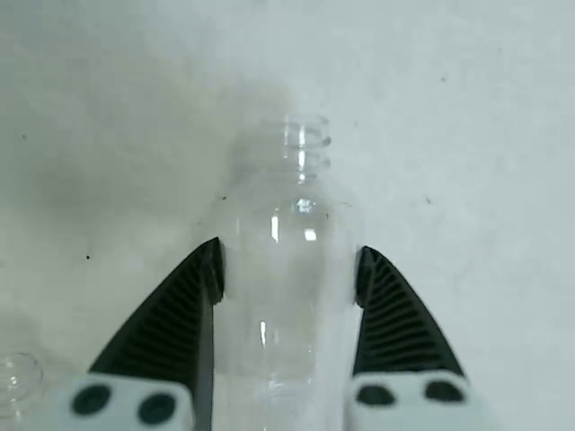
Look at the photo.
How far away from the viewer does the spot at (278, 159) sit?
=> Looks like 13.2 centimeters.
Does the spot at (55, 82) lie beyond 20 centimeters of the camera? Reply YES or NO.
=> NO
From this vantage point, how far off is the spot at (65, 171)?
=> I'd say 13.1 centimeters.
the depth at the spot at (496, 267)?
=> The camera is 15.0 centimeters from the spot at (496, 267).
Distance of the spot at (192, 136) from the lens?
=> Its depth is about 13.0 centimeters.
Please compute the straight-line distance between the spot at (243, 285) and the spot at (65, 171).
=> Just about 6.9 centimeters.
